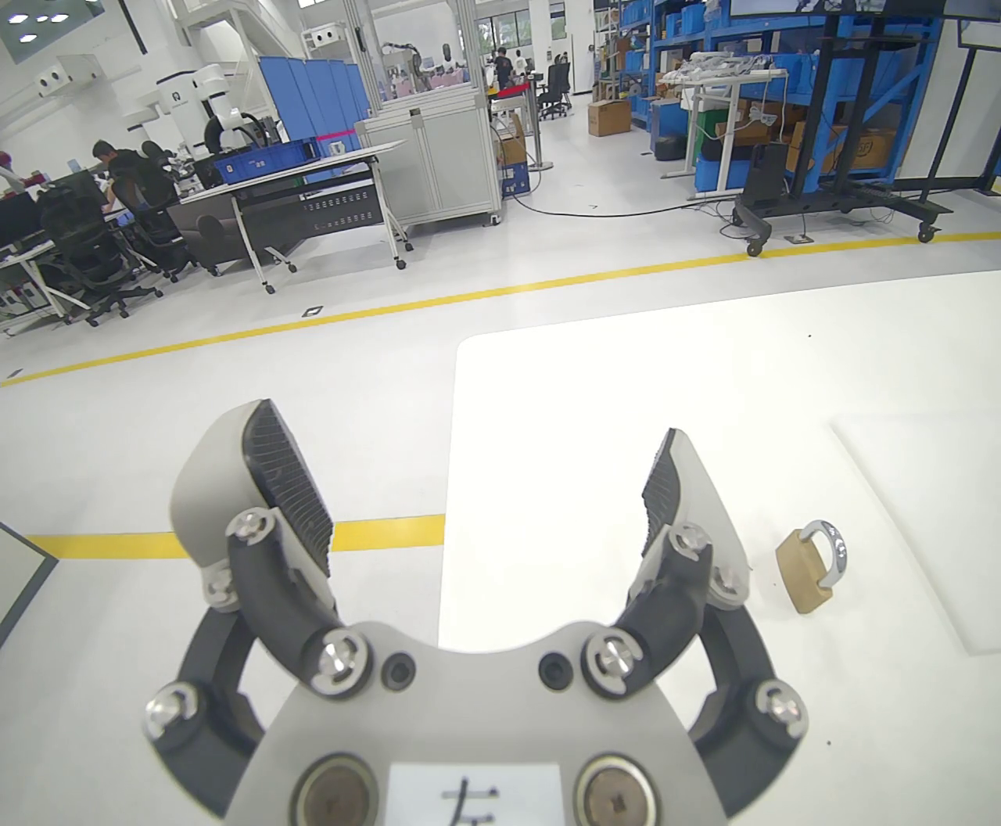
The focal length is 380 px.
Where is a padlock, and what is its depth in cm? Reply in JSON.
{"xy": [808, 580], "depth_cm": 22.4}
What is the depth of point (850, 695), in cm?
19.7
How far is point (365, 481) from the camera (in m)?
1.27
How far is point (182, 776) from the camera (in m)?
0.05
